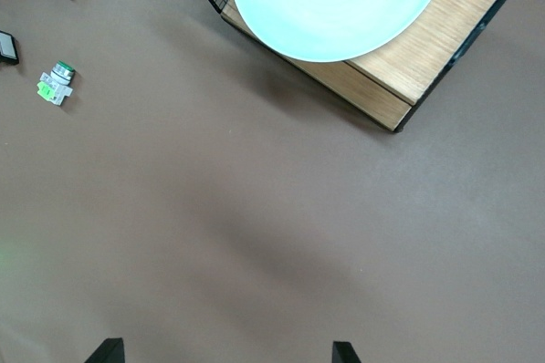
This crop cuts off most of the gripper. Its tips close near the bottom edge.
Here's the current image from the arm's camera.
[INFO] gripper advance needed to reach the plate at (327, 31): 17.5 cm.
[INFO] the plate left/right of gripper: Right.
[INFO] Vertical direction from the gripper axis to the plate in wrist view: Up.
